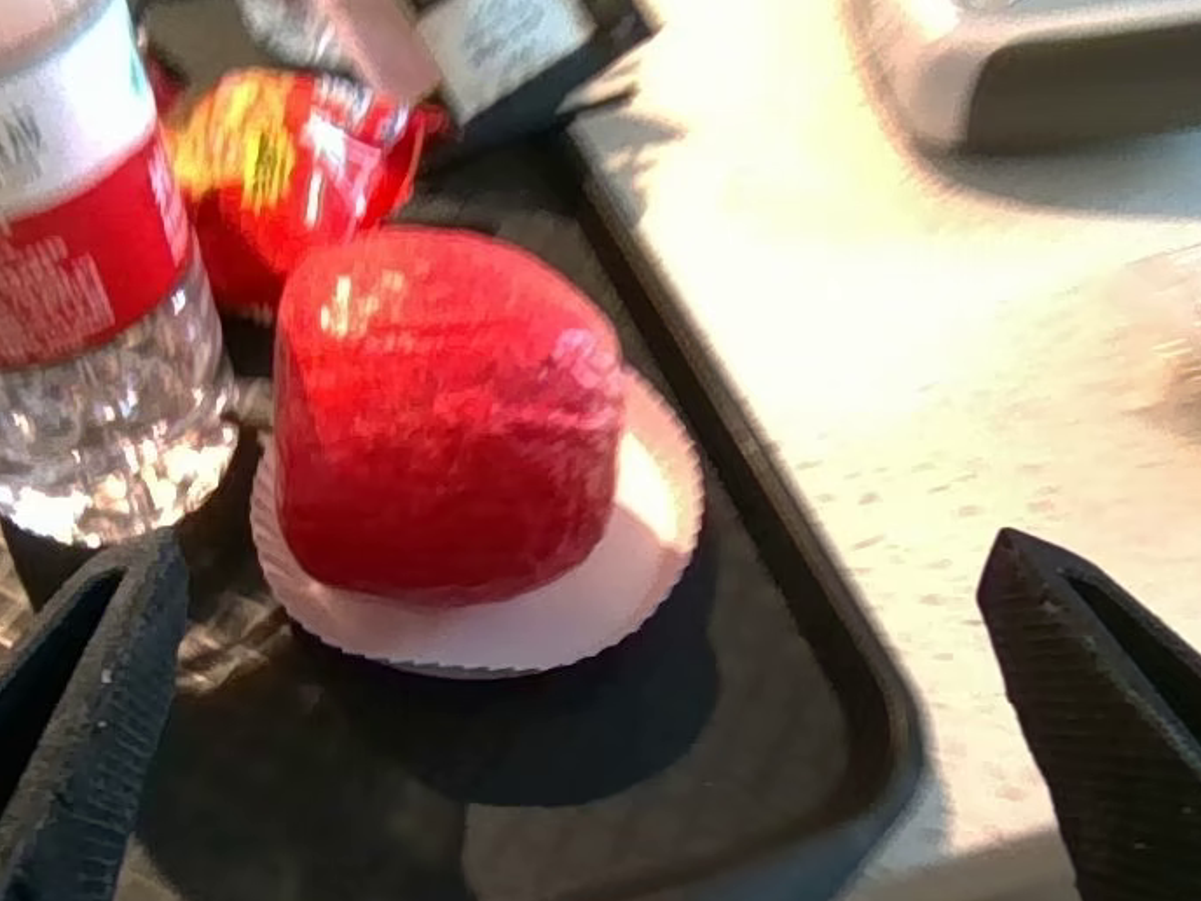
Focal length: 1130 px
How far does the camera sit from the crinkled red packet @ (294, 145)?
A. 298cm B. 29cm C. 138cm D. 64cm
B
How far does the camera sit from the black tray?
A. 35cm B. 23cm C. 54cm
B
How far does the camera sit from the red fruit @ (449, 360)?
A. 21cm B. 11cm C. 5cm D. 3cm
A
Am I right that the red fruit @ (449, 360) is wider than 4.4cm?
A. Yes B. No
A
